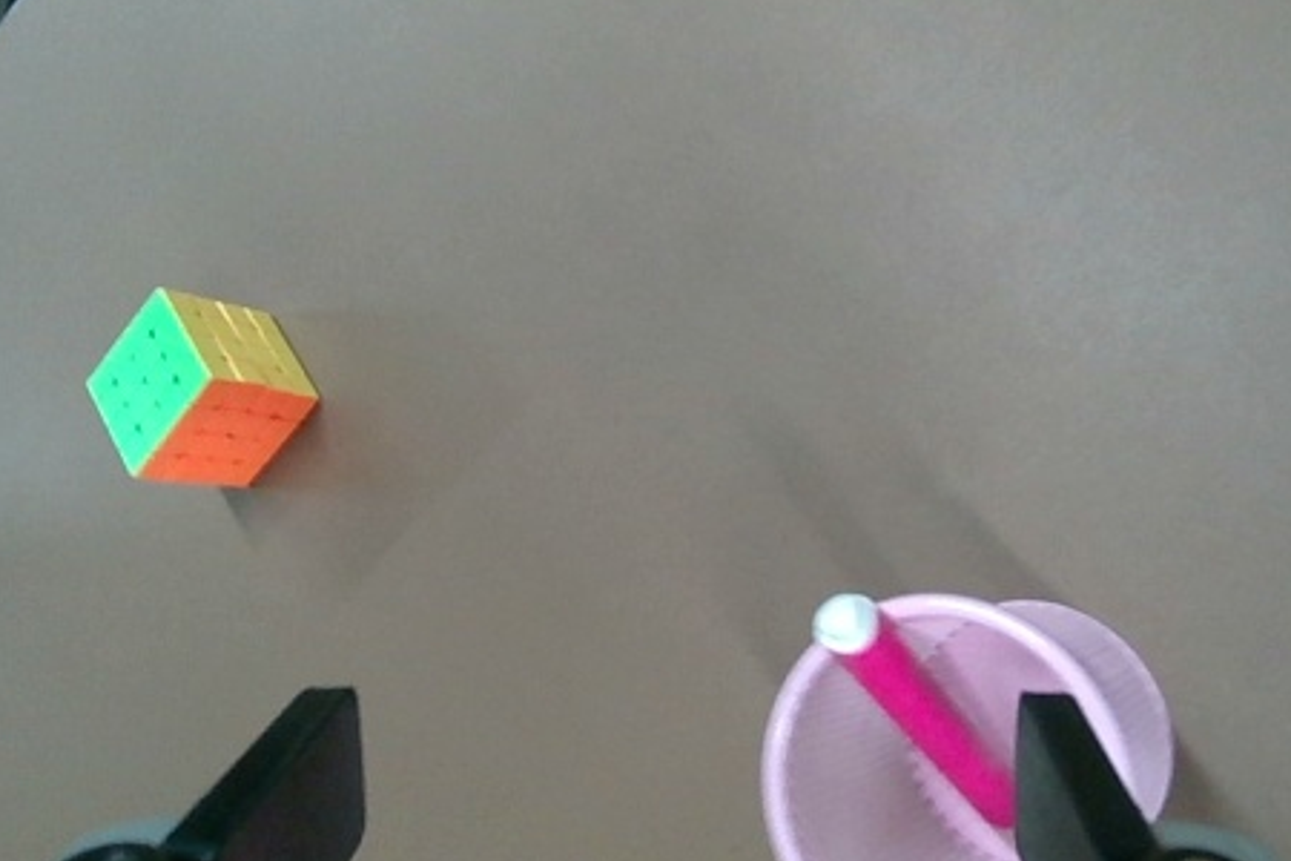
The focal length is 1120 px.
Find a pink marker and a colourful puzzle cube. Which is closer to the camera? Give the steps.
Pink marker: at (856, 629), depth ~ 26.0 cm
Colourful puzzle cube: at (199, 391), depth ~ 45.5 cm
Comparison: 26.0 < 45.5
Closer to the camera: pink marker
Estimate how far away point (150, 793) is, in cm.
51.0
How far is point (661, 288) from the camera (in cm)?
43.5
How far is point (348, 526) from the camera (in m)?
0.485
